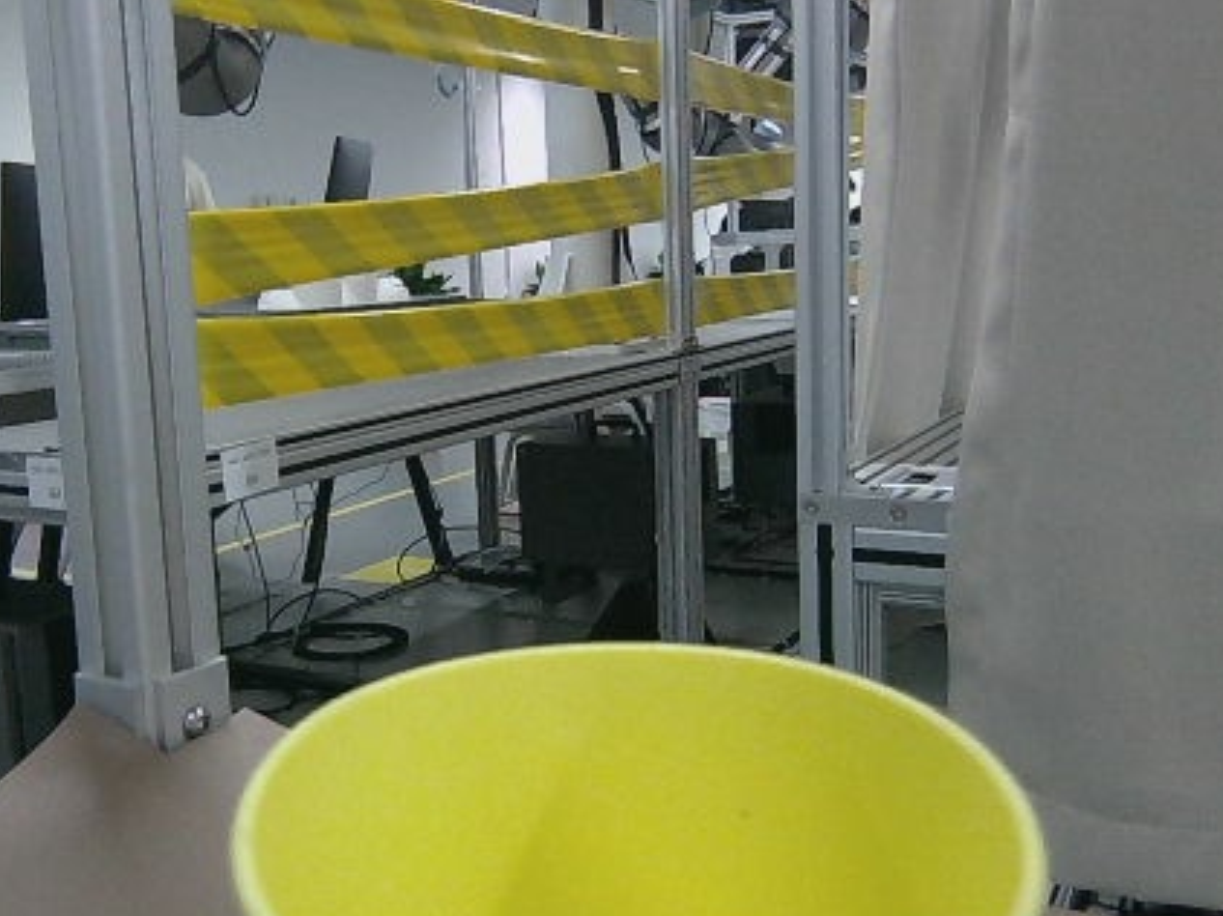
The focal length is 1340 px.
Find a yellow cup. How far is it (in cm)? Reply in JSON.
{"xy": [569, 888], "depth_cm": 16.2}
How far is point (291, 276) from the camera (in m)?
1.42
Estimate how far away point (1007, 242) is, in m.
0.84
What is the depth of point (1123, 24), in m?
0.79
